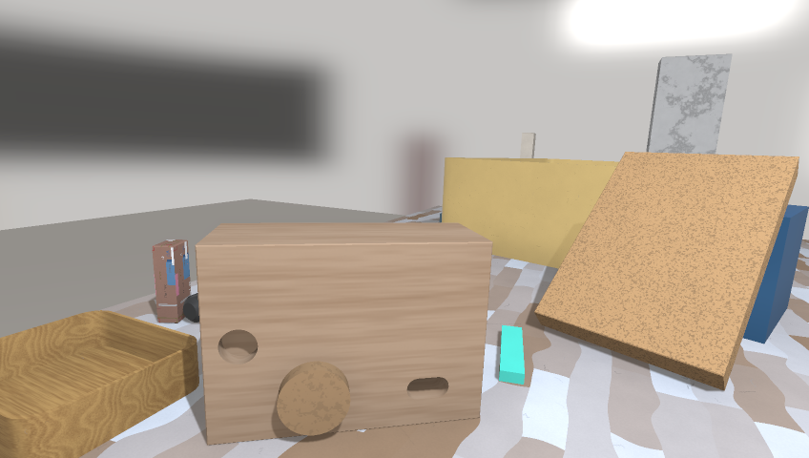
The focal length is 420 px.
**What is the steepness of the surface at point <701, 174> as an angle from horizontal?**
42°.

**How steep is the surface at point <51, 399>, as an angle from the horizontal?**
0°.

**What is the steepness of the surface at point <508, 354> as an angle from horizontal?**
0°.

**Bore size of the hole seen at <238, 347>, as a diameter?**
15 millimetres.

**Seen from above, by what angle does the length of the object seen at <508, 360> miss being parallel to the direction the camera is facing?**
13°.

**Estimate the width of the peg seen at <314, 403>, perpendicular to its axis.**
29 millimetres.

